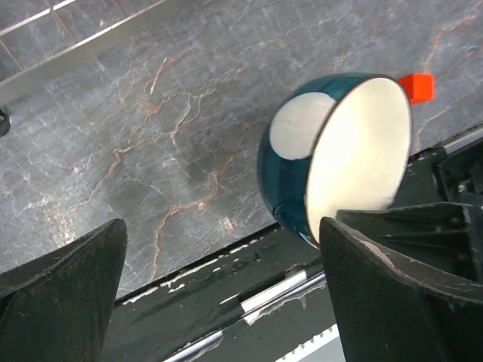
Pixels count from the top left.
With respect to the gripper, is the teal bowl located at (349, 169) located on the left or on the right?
right
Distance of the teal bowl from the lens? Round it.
24 centimetres
